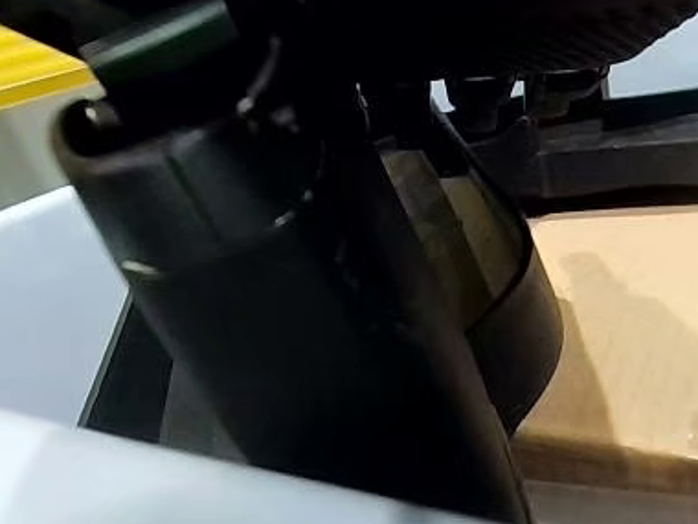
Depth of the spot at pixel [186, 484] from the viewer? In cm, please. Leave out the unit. 7.7
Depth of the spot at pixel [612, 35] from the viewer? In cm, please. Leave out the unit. 6.1
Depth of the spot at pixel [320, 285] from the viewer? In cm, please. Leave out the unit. 6.1
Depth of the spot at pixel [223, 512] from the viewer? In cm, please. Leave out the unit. 7.1
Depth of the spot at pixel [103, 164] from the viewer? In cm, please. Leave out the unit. 5.8
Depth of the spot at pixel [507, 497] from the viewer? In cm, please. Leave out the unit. 7.7
